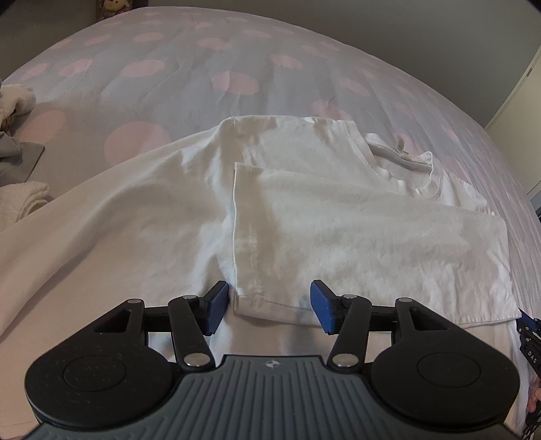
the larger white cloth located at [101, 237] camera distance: 15.7 cm.
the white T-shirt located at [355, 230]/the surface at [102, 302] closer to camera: The surface at [102, 302].
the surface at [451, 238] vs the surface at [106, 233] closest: The surface at [106, 233].
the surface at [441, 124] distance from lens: 53.1 cm.
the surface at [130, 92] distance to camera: 25.3 cm.
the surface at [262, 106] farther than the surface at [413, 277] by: 8.2 cm.
